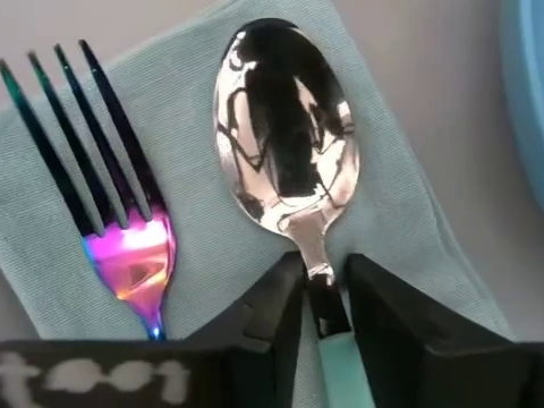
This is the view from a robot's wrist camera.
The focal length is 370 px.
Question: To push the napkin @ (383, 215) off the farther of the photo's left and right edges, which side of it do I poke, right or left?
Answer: right

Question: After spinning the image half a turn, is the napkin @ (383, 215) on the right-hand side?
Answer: no

